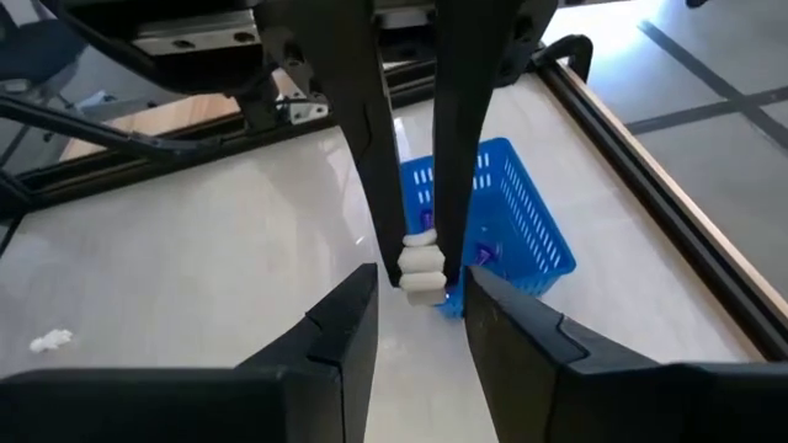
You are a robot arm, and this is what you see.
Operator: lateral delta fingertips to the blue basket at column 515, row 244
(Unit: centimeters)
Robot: Right: 10.2 cm.
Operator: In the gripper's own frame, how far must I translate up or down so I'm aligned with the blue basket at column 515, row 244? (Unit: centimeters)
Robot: Down: 9.5 cm.
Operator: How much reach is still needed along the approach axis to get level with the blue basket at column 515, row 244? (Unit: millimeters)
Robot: 241 mm.
